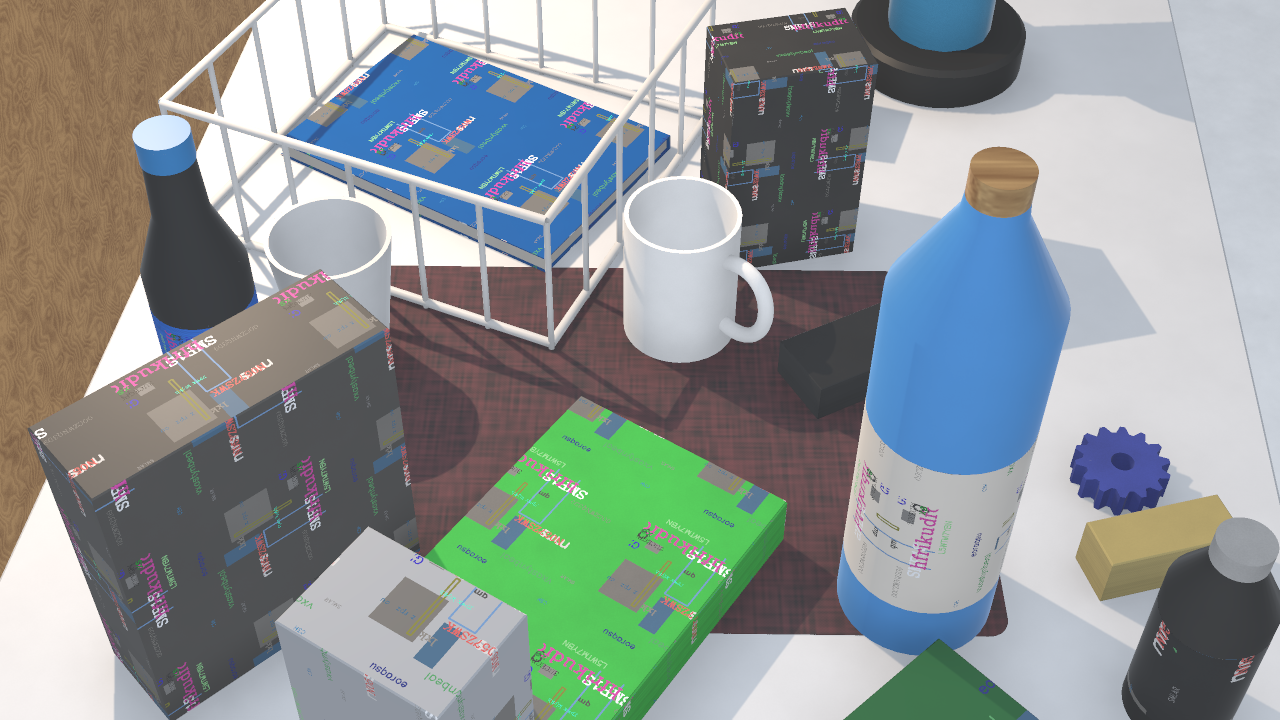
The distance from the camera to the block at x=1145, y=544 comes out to 926 mm.
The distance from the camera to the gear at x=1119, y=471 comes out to 987 mm.
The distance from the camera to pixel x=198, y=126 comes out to 1448 mm.
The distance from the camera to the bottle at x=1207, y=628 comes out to 805 mm.
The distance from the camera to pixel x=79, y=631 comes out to 920 mm.
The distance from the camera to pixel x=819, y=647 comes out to 917 mm.
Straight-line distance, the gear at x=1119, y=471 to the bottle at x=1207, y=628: 193 mm.
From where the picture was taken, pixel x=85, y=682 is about 897 mm away.
